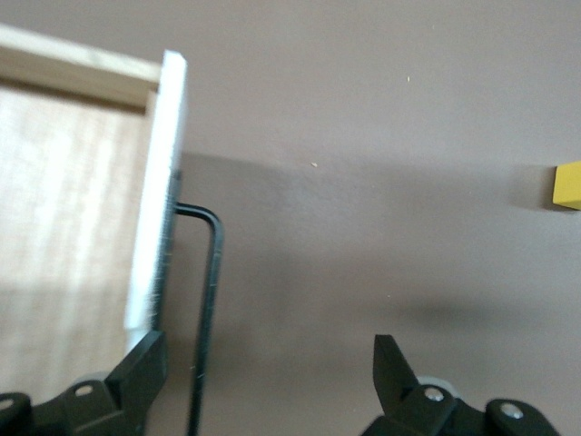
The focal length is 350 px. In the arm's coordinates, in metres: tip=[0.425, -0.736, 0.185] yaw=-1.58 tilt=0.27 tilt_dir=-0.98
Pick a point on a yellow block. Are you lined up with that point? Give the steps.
Yellow block: at (567, 179)
Where the gripper would land: (240, 295)
Error right in the picture ≈ 0.391 m
Error up in the picture ≈ 0.122 m
Picture right, in the arm's axes = (cos(yaw), sin(yaw)) = (cos(-1.58), sin(-1.58)) = (-0.009, -1.000)
Picture up, in the arm's axes = (-sin(yaw), cos(yaw)) = (1.000, -0.009)
Move = error right × picture right + error up × picture up = 0.391 × (-0.009, -1.000) + 0.122 × (1.000, -0.009) = (0.118, -0.392) m
Goal = tip + move = (0.425, -0.736) + (0.118, -0.392) = (0.543, -1.128) m
Distance to move = √(0.118² + (-0.392)²) = 0.409 m
Lined up (within 0.02 m)? 0.409 ≥ 0.02, so no
